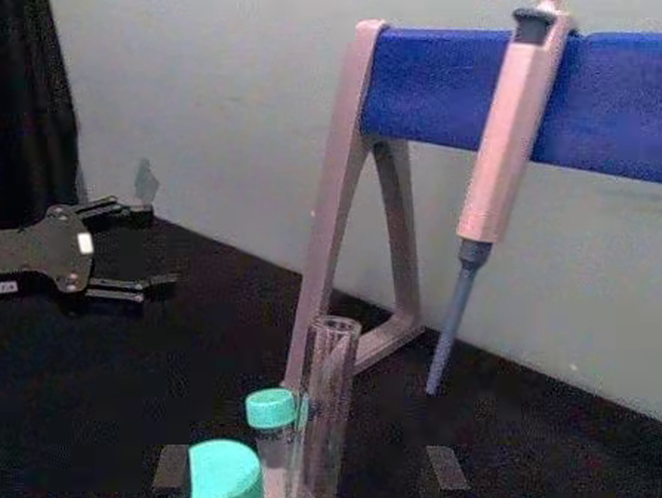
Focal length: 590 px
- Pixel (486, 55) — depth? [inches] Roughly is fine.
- It's roughly 14 inches from the lens.
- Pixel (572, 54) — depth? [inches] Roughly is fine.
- It's roughly 12 inches from the lens.
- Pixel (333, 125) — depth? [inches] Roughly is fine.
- It's roughly 16 inches from the lens.
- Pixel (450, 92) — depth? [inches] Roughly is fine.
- It's roughly 14 inches from the lens.
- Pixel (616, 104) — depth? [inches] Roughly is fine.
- It's roughly 12 inches from the lens.
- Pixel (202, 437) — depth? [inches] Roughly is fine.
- It's roughly 16 inches from the lens.
